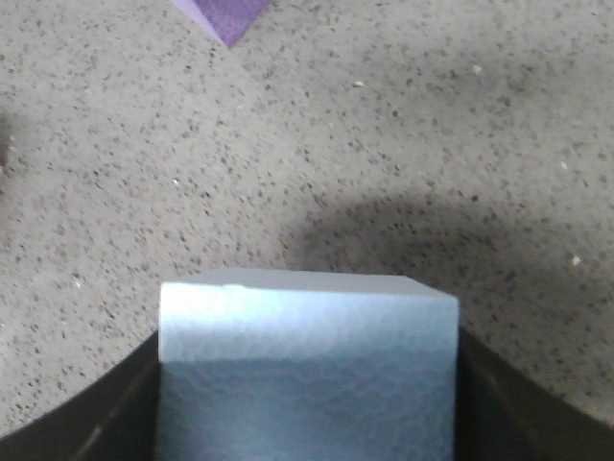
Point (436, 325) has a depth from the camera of 9.4cm.
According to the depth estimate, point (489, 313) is 18.1cm from the camera.
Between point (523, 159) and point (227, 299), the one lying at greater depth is point (523, 159).
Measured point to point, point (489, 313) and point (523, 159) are 6.1cm apart.
